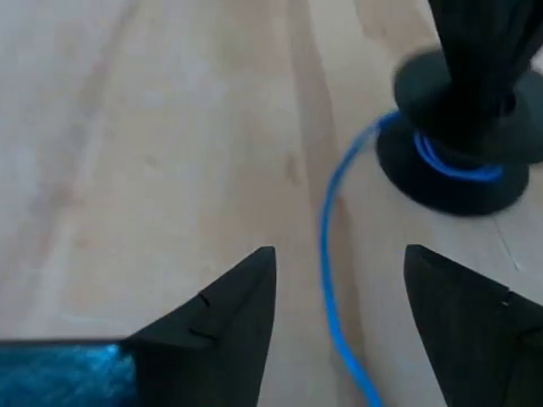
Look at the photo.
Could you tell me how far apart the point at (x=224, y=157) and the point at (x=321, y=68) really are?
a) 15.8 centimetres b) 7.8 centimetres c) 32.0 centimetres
b) 7.8 centimetres
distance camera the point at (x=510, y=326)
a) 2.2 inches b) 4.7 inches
a) 2.2 inches
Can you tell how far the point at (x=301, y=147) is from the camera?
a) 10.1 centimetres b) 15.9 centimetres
b) 15.9 centimetres
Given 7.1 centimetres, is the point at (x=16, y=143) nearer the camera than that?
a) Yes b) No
b) No
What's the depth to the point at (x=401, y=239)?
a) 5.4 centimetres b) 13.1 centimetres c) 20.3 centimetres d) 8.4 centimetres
b) 13.1 centimetres
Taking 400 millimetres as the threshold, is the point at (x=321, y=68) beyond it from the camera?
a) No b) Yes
a) No
